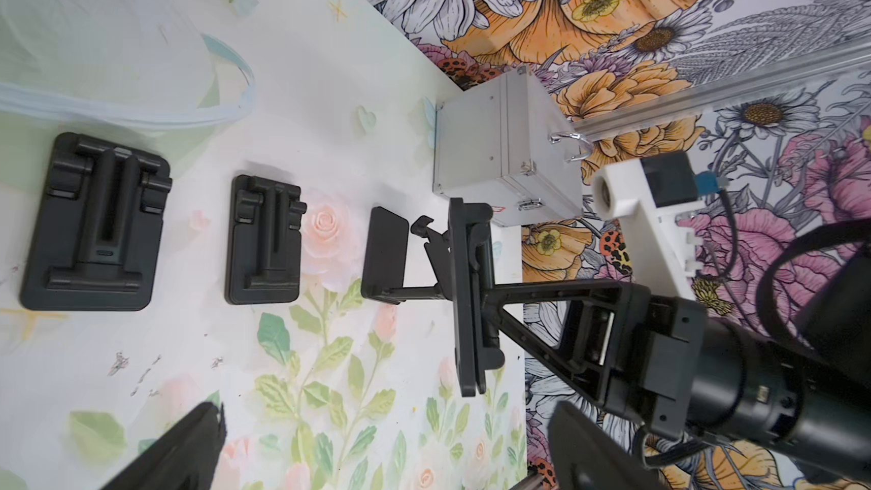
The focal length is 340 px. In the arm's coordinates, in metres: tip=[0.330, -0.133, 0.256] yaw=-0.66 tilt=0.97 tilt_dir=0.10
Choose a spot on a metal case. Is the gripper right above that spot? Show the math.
Metal case: pixel (508, 157)
Going straight down, the gripper lands at: (155, 330)
Offset right in the image ≈ 0.384 m
Offset up in the image ≈ 0.195 m
Image right, in the arm's axes = (cos(yaw), sin(yaw)) = (cos(-0.66), sin(-0.66)) = (0.790, -0.613)
Image up, in the arm's axes = (-sin(yaw), cos(yaw)) = (0.613, 0.790)
Move = offset right · image right + offset up · image up = 0.384 · (0.790, -0.613) + 0.195 · (0.613, 0.790) = (0.423, -0.081) m
Goal = tip + move = (0.330, -0.133) + (0.423, -0.081) = (0.753, -0.214) m
Length of the move = √(0.423² + (-0.081)²) = 0.431 m
Lined up (within 0.02 m)? 0.431 ≥ 0.02, so no
